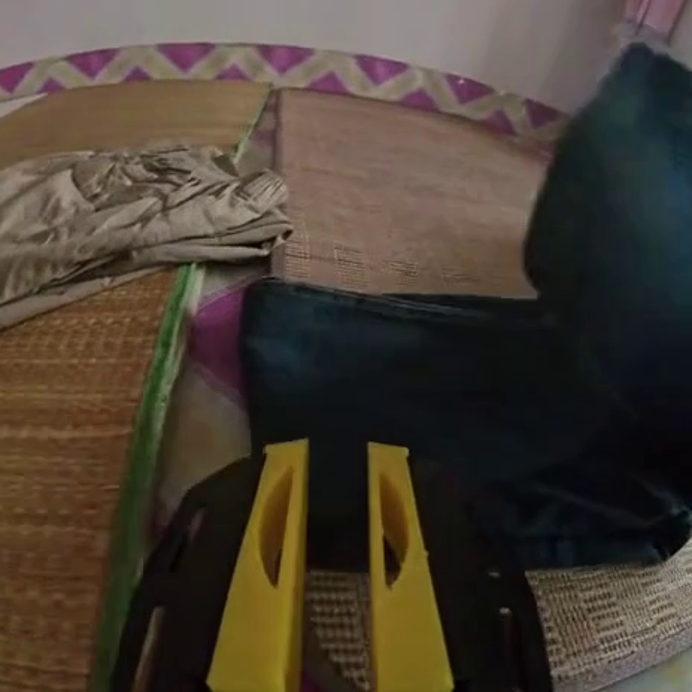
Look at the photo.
[request] Estimate the camera's range to the point at (94, 472). [inches] Reply in plain English.
[reply] Looks like 9.7 inches.
[request] distance the point at (21, 501) and the point at (398, 134)
[inches] Reply in plain English.
[reply] Estimated: 51.8 inches.
[request] Which is farther from the spot the photo was taken from, the point at (73, 586) or the point at (52, 291)? Reply in plain English.
[reply] Farther: the point at (52, 291)
[request] Which sits further from the lens, the point at (81, 554) or the point at (18, 272)? Reply in plain English.
[reply] It would be the point at (18, 272).
[request] the point at (21, 501) or the point at (398, 134) nearer to camera
Reply in plain English.
[reply] Closer: the point at (21, 501)
